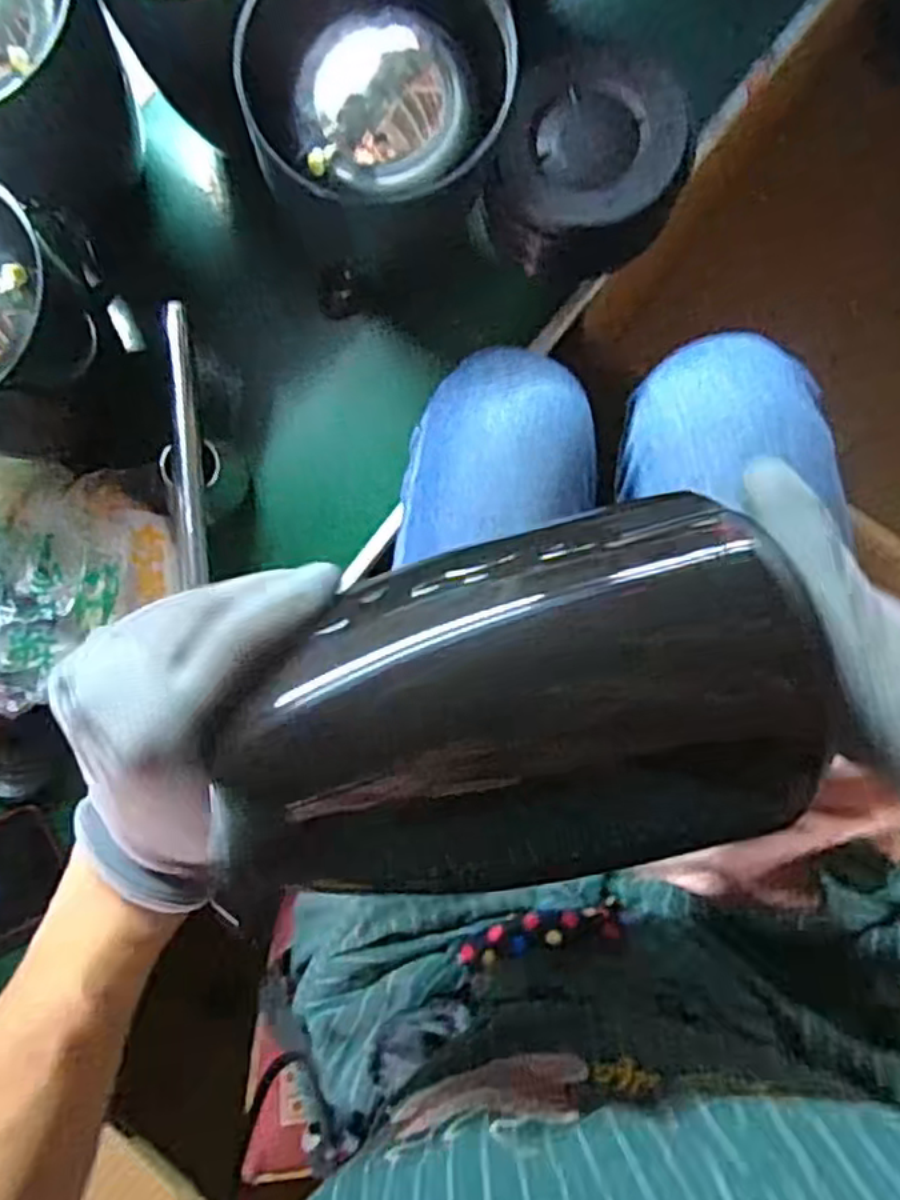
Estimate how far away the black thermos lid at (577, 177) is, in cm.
52.9
